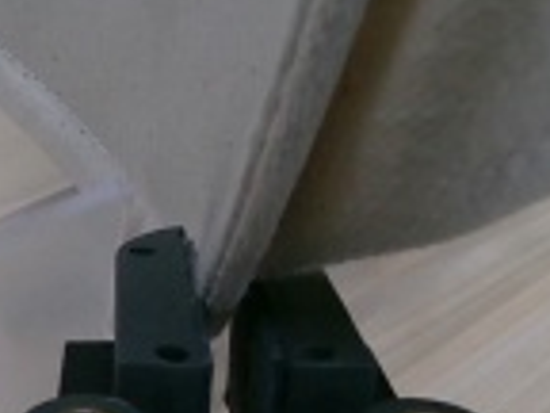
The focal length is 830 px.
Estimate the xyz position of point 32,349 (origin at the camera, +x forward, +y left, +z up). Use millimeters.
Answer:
(137, 42, -24)

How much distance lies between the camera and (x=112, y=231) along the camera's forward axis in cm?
12.5

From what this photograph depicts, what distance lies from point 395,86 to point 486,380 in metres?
0.136

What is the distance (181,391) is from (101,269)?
56mm

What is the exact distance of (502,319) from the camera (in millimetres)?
222

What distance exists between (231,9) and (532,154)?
3.7 centimetres

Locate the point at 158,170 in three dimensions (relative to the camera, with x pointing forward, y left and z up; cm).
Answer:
(11.6, 1.6, 0.5)

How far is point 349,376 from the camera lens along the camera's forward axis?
0.083 m

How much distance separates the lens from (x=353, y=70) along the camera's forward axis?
3.47 inches

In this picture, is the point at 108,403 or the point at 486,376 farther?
the point at 486,376

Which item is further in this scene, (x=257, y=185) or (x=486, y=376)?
(x=486, y=376)

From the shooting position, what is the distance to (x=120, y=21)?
0.120 meters

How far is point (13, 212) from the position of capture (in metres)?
0.206

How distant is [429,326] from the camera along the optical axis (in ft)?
0.707

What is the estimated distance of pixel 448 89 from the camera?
89 millimetres

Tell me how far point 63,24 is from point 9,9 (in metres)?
0.021

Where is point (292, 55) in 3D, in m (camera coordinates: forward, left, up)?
(0.087, -0.001, 0.015)

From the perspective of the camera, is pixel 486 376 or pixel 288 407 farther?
pixel 486 376

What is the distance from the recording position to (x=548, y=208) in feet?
0.845

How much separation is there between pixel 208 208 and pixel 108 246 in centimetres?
3.1

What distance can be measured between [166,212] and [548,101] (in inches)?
1.98
